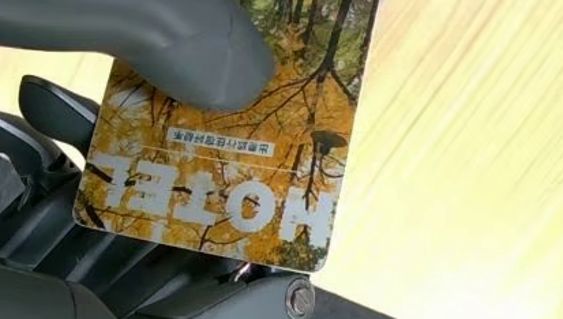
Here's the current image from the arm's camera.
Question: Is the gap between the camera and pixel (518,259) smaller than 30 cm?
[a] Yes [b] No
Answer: b

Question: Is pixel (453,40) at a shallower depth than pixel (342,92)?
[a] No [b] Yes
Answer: a

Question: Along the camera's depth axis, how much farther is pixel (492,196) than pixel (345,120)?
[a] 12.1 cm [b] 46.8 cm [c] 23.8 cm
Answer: c

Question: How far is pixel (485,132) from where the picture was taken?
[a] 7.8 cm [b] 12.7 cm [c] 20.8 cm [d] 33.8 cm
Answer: d

